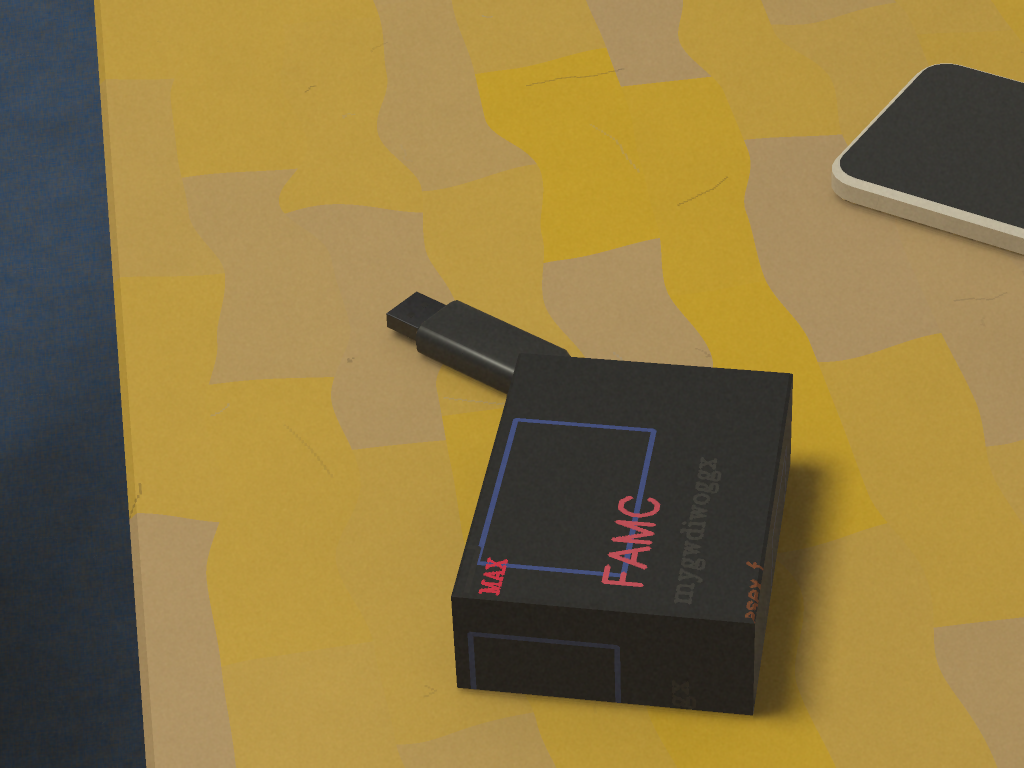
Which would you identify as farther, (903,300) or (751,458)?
(903,300)

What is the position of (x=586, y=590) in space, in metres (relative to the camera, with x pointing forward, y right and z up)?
(0.596, 0.016, -0.044)

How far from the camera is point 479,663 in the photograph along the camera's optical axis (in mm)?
608

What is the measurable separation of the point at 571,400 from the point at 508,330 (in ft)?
0.193

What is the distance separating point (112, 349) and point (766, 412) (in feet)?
4.751

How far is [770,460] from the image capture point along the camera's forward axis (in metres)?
0.628

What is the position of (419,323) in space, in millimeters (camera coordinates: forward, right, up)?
(709, -23, 15)

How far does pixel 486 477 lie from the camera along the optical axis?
24.68 inches

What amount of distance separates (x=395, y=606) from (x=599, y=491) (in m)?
0.055

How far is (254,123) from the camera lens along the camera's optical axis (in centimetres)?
79.9

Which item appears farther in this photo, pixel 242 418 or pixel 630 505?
pixel 242 418

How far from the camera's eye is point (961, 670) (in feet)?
2.011

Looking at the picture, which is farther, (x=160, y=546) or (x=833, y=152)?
(x=833, y=152)

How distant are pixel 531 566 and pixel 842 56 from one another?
26.8cm

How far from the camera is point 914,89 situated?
0.785 meters

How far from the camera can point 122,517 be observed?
6.223 feet

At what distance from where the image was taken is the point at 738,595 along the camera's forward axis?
59.3 centimetres
